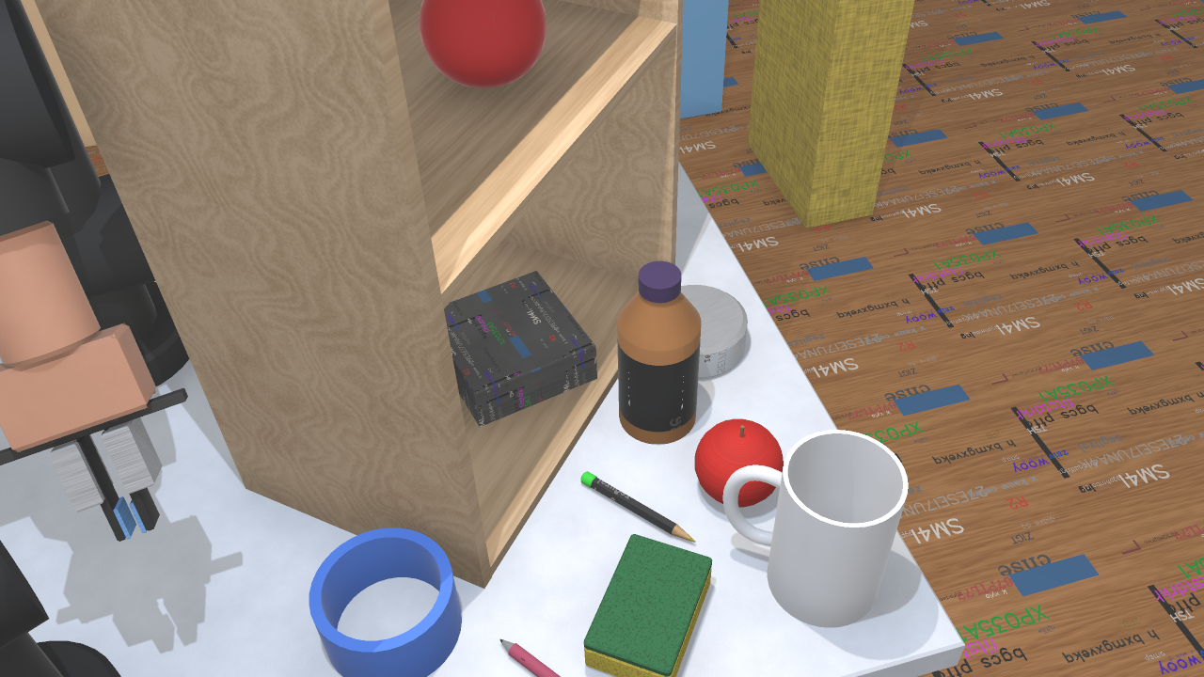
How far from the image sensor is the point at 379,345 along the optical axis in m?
0.57

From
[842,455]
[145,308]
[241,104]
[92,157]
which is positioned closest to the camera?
[241,104]

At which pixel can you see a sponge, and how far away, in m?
[648, 610], 0.662 m

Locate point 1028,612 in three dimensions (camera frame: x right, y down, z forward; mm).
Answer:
(586, 377, 1419)

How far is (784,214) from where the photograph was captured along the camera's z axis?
2.07m

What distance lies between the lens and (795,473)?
26.31 inches

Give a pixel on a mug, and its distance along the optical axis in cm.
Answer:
(815, 547), 62.8 cm

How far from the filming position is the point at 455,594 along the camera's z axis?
0.67 metres

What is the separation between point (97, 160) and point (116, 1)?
79.23 inches

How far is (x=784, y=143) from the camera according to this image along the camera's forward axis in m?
2.04

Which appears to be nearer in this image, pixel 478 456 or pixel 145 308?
pixel 478 456

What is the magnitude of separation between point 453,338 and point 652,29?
0.28 meters

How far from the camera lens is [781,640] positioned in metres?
0.68

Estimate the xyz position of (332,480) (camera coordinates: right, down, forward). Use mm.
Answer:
(-184, 97, 705)

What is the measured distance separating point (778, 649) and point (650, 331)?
0.23 metres

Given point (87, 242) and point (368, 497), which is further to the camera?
point (87, 242)

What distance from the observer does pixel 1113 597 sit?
1.43 m

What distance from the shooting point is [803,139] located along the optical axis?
1952mm

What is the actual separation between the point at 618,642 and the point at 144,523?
0.948ft
